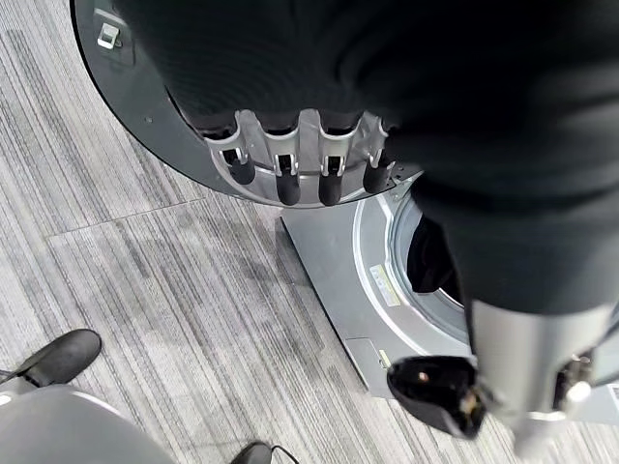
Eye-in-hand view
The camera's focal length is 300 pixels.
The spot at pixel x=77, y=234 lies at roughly 0.54 m from the camera.
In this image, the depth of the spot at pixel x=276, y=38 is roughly 0.06 m.
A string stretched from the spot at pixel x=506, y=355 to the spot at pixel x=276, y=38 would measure 0.09 m.
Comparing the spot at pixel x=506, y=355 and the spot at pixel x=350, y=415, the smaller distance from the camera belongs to the spot at pixel x=506, y=355.
